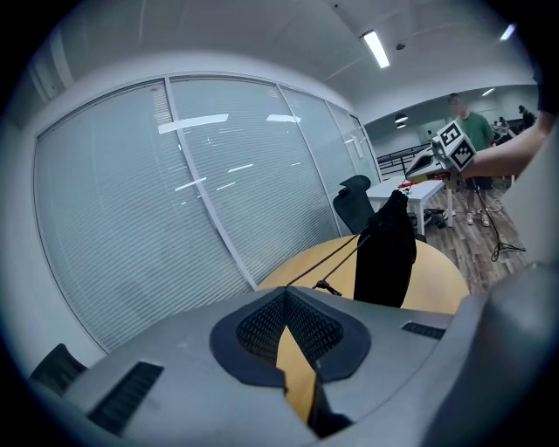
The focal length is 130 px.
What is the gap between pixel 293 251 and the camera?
1.012 meters

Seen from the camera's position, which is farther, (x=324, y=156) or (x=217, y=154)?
(x=324, y=156)

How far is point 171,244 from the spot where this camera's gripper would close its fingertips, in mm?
710

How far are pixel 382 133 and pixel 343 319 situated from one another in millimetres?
5201

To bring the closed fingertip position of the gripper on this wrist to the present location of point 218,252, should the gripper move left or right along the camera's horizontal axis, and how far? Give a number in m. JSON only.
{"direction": "left", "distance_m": 0.360}

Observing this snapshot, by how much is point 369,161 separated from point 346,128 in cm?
114.5

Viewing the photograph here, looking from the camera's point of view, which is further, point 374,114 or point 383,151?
point 383,151

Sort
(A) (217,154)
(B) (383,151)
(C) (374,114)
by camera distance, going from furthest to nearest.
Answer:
(B) (383,151) > (C) (374,114) > (A) (217,154)

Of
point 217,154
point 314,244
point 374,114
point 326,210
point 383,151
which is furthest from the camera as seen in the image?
point 383,151

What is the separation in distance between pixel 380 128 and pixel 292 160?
14.069 ft

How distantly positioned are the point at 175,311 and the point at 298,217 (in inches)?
40.39

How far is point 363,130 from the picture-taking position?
108.75 inches

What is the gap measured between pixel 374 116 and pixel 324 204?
3.499 meters

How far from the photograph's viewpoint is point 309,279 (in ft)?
2.093

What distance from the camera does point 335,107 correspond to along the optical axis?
1.863m

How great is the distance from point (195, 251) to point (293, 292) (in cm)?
70.4

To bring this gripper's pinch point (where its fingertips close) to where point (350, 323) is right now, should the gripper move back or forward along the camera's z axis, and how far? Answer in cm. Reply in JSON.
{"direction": "back", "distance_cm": 6.2}

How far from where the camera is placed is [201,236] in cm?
64.4

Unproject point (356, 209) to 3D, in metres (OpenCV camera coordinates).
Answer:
(0.615, -0.103, 0.988)

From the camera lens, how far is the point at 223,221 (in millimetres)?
719

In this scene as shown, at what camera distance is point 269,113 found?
964 mm

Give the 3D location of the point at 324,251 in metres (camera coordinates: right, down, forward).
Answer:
(0.285, 0.188, 0.837)

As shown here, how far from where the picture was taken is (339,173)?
61.13 inches

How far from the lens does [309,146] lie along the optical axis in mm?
1236

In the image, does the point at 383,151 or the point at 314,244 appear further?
the point at 383,151

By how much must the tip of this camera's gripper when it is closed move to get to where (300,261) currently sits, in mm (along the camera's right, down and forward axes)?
(120, 202, 731)

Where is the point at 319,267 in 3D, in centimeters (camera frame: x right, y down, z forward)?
(21.1, 25.1, 69.9)
